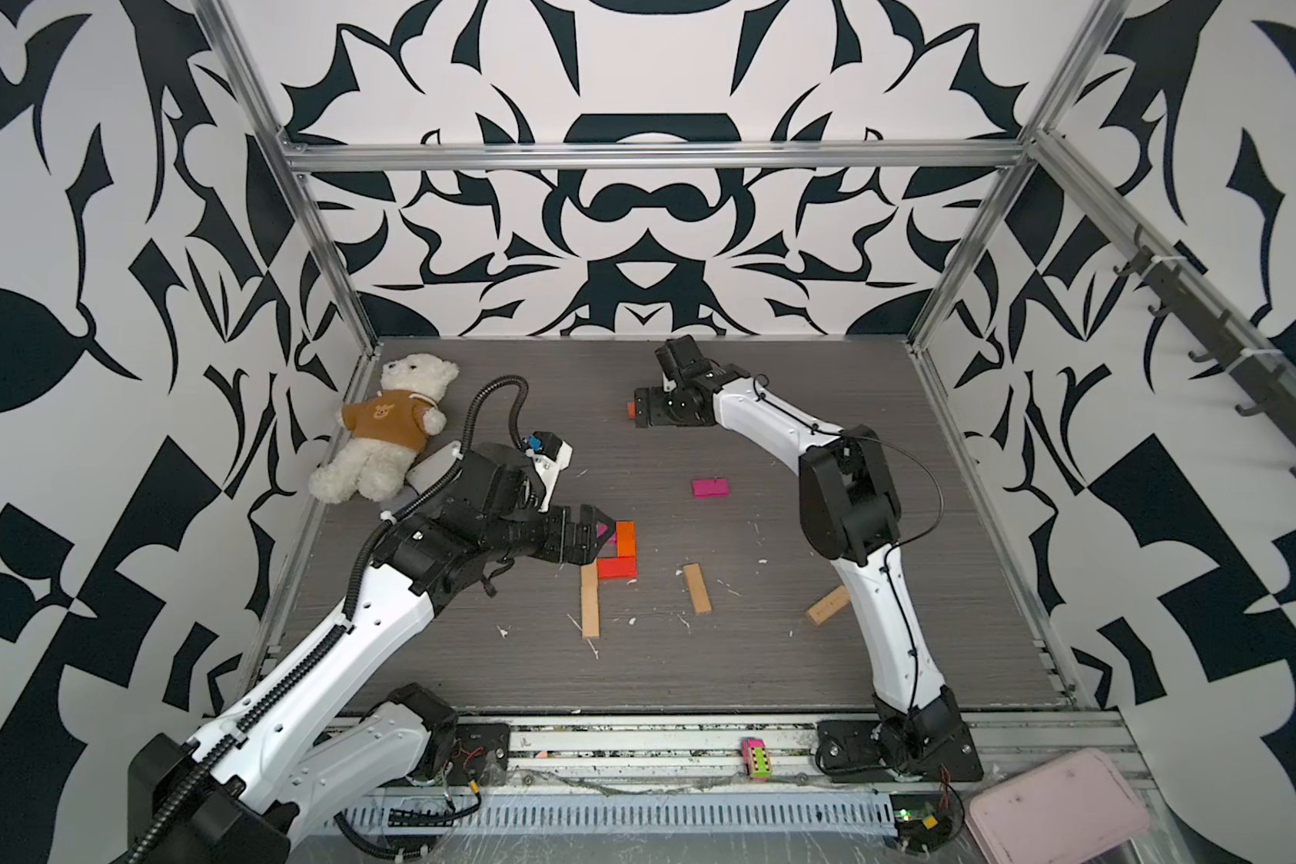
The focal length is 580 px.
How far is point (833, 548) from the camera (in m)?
0.624
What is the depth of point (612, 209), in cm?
104.5
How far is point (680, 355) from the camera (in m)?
0.851
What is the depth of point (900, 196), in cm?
103.3
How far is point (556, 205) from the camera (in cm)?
103.7
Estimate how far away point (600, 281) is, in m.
1.161
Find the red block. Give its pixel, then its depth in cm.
(622, 567), 91.3 cm
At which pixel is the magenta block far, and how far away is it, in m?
(702, 487), 1.000 m
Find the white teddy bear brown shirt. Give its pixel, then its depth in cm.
(388, 429), 99.6 cm
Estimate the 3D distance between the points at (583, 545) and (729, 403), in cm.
26.4
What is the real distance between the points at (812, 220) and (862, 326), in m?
0.302
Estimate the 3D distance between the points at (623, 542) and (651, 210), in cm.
58.2
